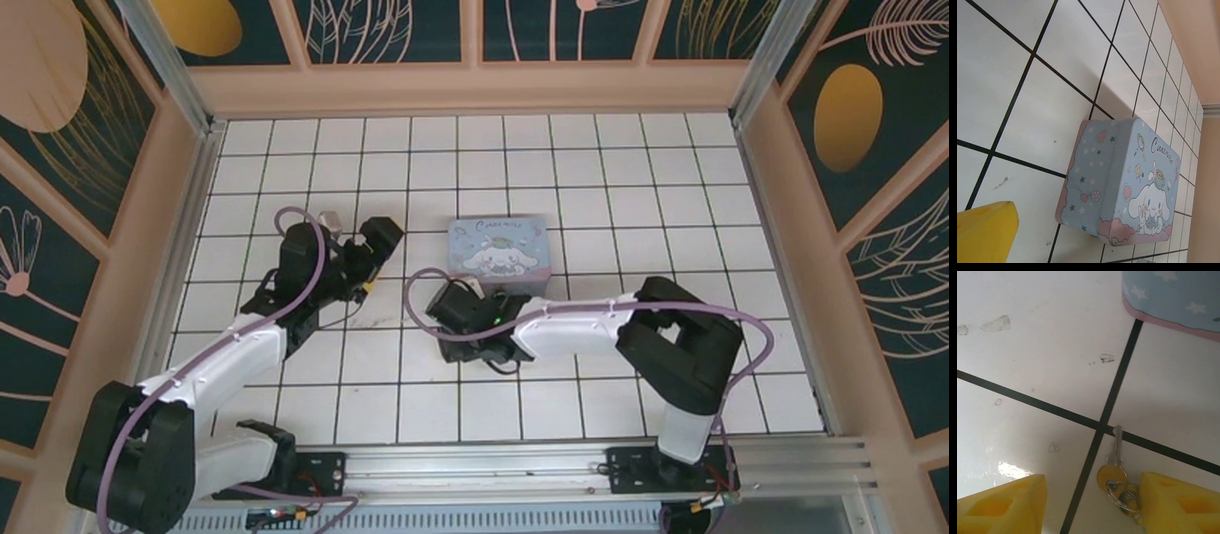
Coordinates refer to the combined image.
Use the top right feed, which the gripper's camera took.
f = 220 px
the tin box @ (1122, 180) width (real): 125 mm
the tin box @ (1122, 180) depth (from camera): 206 mm
